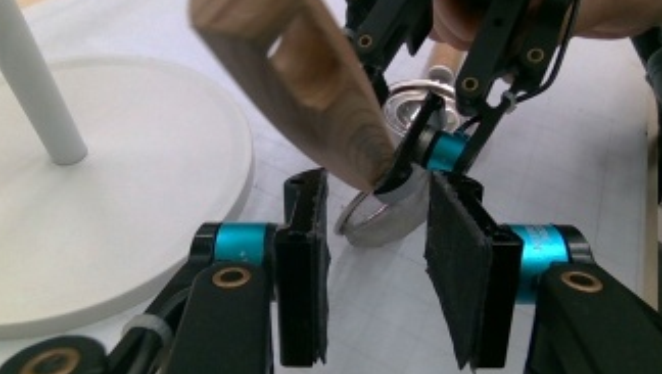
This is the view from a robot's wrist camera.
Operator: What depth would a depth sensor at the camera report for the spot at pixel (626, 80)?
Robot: about 378 millimeters
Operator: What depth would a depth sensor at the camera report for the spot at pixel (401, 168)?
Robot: about 154 millimeters
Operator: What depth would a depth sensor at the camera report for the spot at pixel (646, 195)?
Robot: about 286 millimeters
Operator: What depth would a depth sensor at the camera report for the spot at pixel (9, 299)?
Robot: about 196 millimeters
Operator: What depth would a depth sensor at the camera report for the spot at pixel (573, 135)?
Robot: about 321 millimeters
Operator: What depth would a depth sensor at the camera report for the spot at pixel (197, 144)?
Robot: about 270 millimeters
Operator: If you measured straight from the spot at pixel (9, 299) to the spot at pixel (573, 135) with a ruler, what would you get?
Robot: about 355 millimeters
